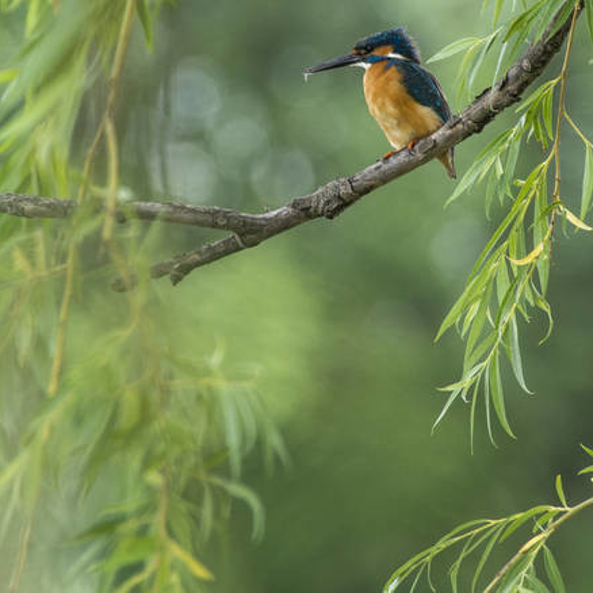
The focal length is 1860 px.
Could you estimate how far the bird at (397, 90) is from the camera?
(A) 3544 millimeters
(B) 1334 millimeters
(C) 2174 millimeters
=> (B)
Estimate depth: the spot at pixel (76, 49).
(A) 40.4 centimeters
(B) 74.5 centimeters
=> (B)
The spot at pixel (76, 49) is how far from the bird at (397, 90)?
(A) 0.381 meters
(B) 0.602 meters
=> (B)
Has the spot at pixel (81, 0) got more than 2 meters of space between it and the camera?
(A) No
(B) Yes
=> (A)
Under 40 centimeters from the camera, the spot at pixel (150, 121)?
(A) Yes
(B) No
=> (B)
